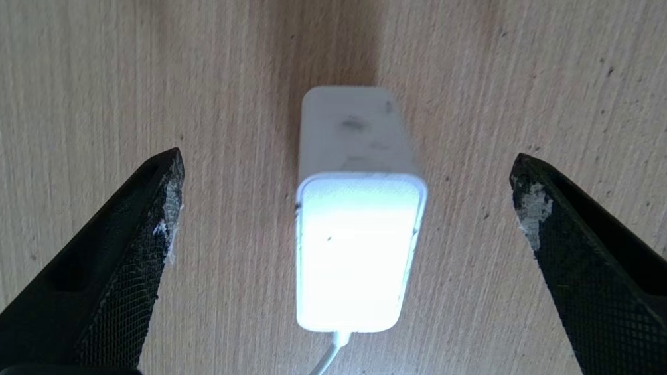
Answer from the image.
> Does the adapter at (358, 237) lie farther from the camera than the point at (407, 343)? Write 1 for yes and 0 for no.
0
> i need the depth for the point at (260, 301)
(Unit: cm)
I'd estimate 19.0 cm.
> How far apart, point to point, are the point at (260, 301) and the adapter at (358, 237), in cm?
I'd say 9.8 cm.
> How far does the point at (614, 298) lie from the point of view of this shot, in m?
The depth is 0.077 m.
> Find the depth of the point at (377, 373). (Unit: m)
Looks like 0.201 m.
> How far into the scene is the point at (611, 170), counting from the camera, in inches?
The depth is 6.8 in.
